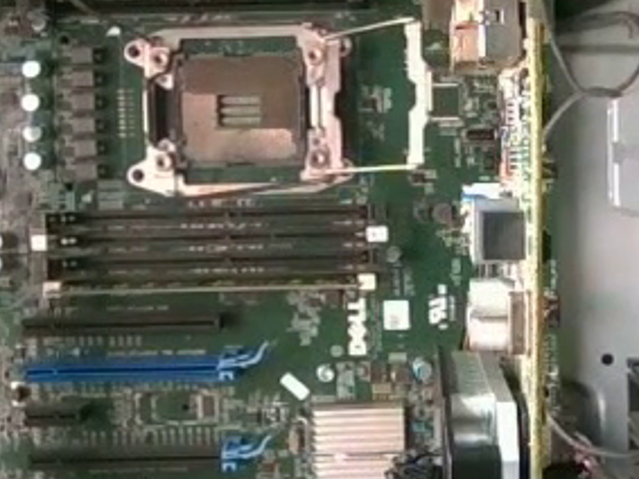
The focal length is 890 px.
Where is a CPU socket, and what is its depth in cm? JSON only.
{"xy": [240, 111], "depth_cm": 40.2}
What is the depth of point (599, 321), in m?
0.42
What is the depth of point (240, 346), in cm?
40.6
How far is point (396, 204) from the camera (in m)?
0.41
